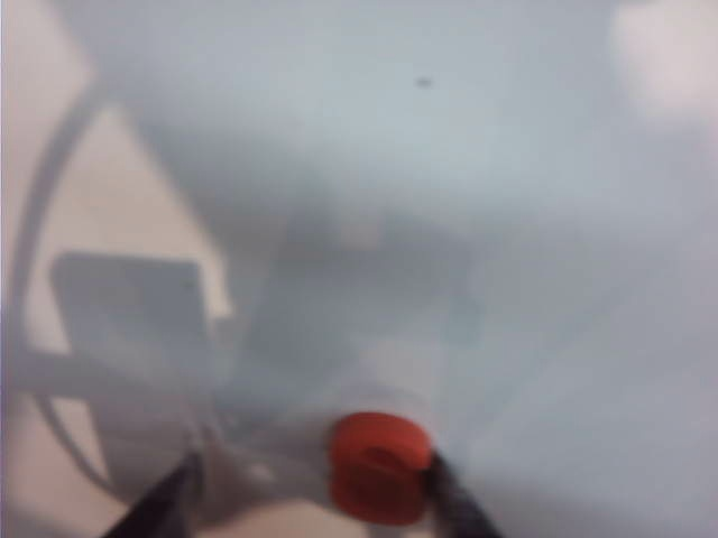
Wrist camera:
Given pixel (17, 369) and pixel (440, 68), return the one farther from the camera. Answer: pixel (17, 369)
What depth would a depth sensor at the camera report for pixel (525, 286)? Answer: 7.6 centimetres
Need depth of pixel (671, 507) from the camera. Answer: 9.3 centimetres
